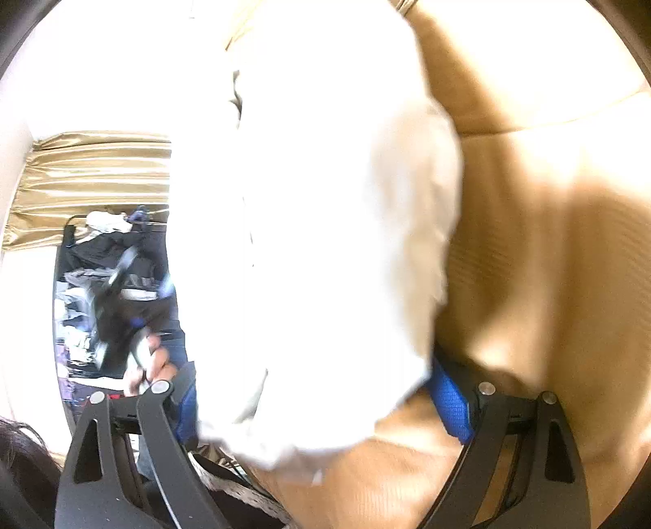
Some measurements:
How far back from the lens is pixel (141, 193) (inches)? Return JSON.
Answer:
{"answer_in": 52.2}
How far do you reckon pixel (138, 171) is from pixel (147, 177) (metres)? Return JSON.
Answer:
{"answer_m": 0.110}
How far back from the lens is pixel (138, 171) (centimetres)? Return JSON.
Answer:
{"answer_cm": 137.6}
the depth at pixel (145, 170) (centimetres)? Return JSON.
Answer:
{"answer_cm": 140.3}
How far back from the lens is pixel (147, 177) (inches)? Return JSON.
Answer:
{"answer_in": 54.8}
